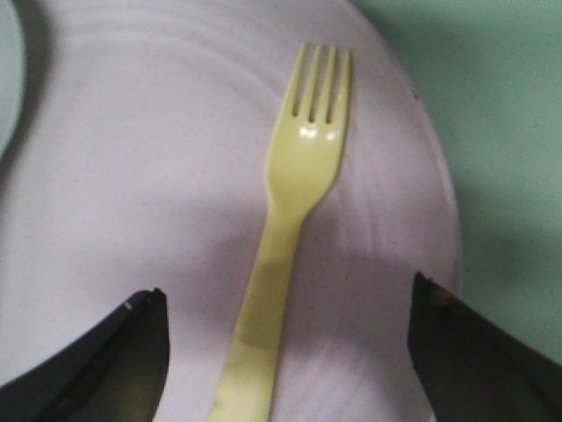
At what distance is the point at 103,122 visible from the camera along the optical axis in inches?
6.21

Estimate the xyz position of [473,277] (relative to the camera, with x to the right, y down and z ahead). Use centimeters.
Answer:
(7.3, 2.9, 16.4)

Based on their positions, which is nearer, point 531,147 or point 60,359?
point 60,359

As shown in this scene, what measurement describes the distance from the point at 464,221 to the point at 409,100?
0.050 metres

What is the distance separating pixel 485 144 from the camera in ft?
0.530

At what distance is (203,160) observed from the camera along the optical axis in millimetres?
159

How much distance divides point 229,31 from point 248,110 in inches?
1.15

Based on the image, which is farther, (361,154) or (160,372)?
(361,154)

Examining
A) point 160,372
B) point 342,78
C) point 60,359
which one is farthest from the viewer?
point 342,78

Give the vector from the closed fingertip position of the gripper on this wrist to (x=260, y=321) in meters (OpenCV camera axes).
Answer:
(-0.009, 0.010, 0.034)

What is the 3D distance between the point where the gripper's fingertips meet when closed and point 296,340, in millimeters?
45

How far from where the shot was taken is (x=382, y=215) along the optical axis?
0.154 metres

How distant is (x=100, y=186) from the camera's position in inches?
6.24

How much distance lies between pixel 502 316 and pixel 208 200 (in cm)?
11.9

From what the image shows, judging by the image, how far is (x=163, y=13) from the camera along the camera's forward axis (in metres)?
0.157

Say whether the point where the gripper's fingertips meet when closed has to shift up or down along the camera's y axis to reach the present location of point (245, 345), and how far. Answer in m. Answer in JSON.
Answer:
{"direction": "down", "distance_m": 0.019}

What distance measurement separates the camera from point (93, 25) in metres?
0.157

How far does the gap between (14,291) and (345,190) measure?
12.6cm

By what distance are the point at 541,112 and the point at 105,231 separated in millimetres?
167

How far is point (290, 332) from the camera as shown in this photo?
157 millimetres

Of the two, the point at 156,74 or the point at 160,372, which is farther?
the point at 156,74

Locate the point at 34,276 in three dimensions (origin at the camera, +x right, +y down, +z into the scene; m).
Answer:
(-0.089, 0.028, 0.159)

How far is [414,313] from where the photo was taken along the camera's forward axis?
0.369 ft

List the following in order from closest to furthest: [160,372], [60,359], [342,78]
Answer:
[60,359] < [160,372] < [342,78]

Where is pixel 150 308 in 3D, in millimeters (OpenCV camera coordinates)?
(-30, 25, 102)

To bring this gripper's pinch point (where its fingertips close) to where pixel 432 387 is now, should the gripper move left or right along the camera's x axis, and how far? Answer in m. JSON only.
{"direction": "right", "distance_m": 0.033}

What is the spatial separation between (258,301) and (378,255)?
46 millimetres
